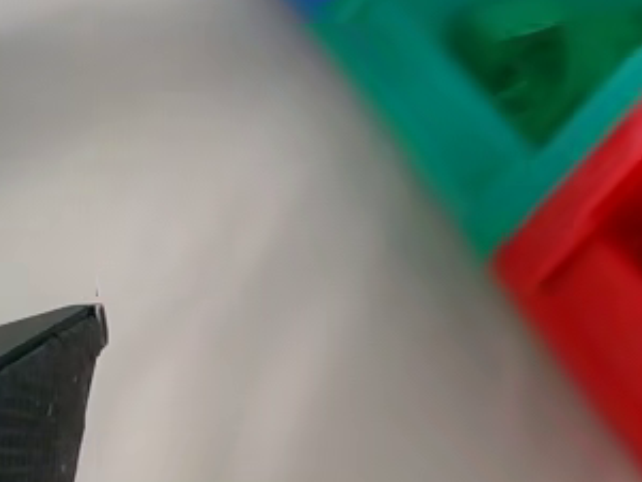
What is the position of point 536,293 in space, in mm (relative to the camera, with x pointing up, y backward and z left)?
(-13, -207, -53)

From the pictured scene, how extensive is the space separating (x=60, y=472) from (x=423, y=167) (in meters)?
0.173

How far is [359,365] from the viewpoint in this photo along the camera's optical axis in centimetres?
22.8

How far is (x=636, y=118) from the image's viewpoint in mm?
195

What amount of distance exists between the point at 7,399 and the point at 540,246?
0.155m

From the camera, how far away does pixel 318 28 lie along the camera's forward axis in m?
0.289

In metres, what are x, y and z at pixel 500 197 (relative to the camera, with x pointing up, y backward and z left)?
(0.011, -0.219, -0.047)

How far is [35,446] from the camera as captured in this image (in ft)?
0.264

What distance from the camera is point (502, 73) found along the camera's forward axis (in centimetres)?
28.1

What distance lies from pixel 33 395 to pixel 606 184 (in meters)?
0.153

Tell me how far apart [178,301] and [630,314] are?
0.125 meters

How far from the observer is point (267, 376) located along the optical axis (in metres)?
0.226

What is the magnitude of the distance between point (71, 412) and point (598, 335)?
0.464 feet

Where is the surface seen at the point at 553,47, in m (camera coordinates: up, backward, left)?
(0.066, -0.285, -0.079)

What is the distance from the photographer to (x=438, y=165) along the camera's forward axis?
0.788ft

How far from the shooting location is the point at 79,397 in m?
0.093

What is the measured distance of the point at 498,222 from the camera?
218 millimetres

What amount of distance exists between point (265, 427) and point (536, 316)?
7.4 cm
